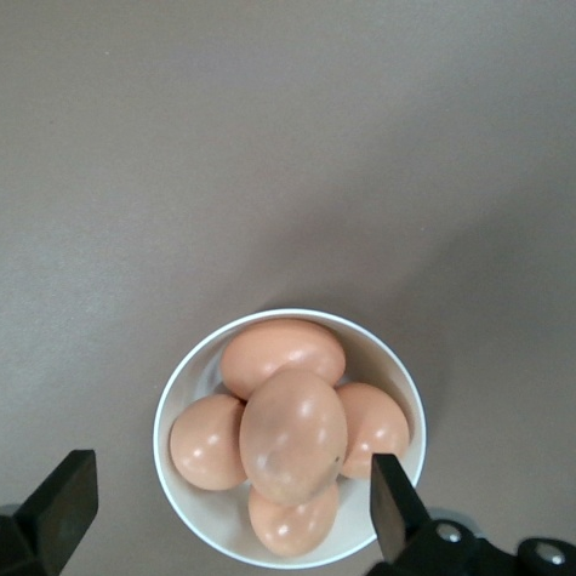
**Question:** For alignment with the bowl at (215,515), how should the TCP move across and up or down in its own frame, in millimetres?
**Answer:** left: 13 mm / down: 48 mm

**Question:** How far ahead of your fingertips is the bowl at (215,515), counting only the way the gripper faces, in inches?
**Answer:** about 1.7 in

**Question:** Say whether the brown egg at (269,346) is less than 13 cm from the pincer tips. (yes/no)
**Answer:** yes

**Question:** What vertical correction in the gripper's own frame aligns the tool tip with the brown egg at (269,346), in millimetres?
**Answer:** up: 32 mm

